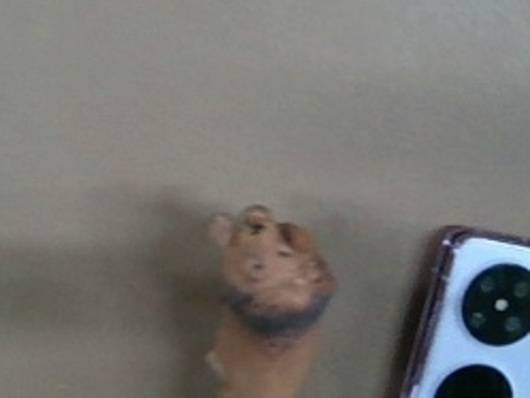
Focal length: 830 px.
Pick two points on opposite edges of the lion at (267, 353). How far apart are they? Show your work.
Actual size ≈ 3.4 cm
Edges: (209, 352), (316, 354)
Size in pixels = √((316 - 209)² + (354 - 352)²) = 107 px
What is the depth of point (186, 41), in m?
0.285
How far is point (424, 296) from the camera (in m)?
0.313
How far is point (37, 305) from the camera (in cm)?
29.5
